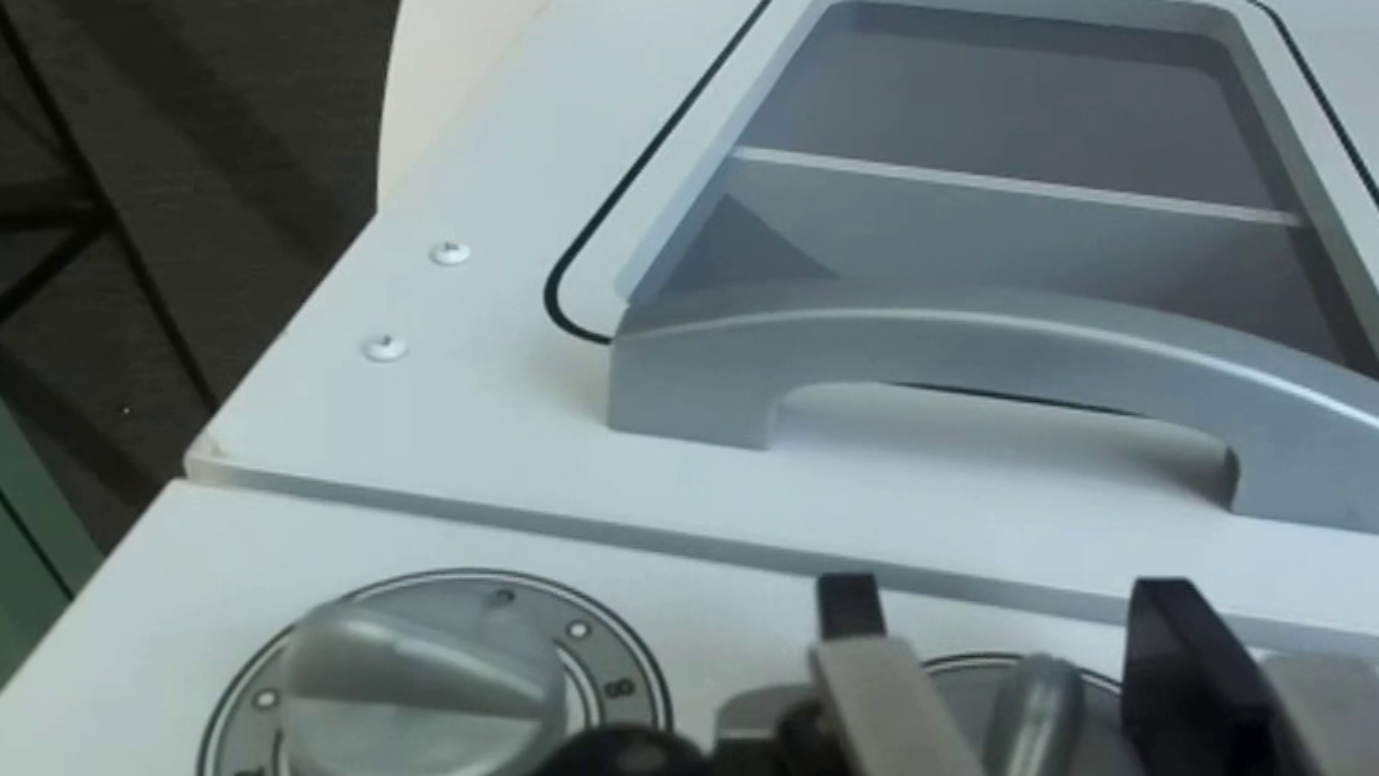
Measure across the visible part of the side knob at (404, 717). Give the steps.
Actual span ≈ 3.3 cm
Endpoints: (283, 722), (567, 712)
Span in pixels = √((567 − 283)² + (722 − 712)²) = 284 px
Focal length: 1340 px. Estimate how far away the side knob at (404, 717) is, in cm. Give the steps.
Depth = focal length × actual span ÷ span in pixels = 1340 × 3.3 ÷ 284 = 15.6 cm
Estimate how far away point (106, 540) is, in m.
1.820
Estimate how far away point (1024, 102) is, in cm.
38.1
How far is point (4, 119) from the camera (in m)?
1.437
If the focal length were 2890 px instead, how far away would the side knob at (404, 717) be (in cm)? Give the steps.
Depth = focal length × actual span ÷ span in pixels = 2890 × 3.3 ÷ 284 = 33.6 cm
